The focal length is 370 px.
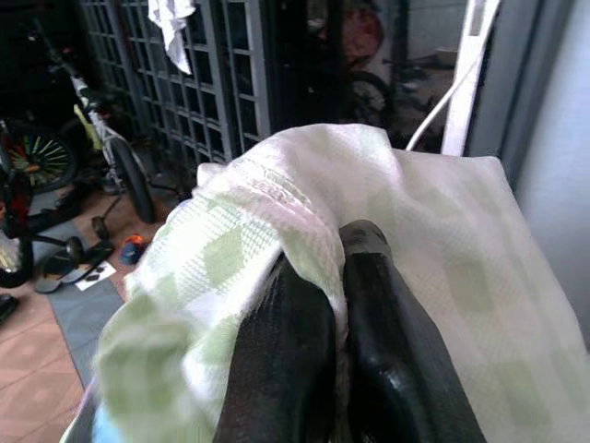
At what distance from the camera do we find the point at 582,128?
589mm

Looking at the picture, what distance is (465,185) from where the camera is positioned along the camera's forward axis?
13.2 cm

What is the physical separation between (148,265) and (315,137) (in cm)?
6.4

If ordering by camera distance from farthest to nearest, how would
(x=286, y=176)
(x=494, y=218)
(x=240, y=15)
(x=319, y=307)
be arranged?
(x=240, y=15)
(x=494, y=218)
(x=286, y=176)
(x=319, y=307)

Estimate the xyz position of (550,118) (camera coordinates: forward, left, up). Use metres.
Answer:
(0.614, -0.426, 0.164)

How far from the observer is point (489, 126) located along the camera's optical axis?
2.074 ft

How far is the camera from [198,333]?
86mm

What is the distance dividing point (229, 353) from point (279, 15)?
3.740 ft

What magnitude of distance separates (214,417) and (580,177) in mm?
736

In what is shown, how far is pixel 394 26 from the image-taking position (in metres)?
0.901

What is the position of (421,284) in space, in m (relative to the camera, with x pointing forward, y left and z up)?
(0.103, -0.035, -0.019)

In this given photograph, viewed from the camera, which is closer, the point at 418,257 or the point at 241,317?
the point at 241,317

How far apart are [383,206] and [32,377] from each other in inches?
49.56

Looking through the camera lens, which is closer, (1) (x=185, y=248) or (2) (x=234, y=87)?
(1) (x=185, y=248)

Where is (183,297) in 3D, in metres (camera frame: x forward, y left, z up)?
(0.092, 0.028, -0.020)

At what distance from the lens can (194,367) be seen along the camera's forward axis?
8.2 centimetres

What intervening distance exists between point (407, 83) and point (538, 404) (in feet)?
3.097

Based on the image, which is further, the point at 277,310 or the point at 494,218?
the point at 494,218

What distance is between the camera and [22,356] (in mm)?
1072

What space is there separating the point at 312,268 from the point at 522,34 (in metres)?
0.657

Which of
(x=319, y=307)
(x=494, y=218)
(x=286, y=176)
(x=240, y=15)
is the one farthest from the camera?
(x=240, y=15)

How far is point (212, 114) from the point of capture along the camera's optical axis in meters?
1.366

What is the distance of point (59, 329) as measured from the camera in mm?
1142
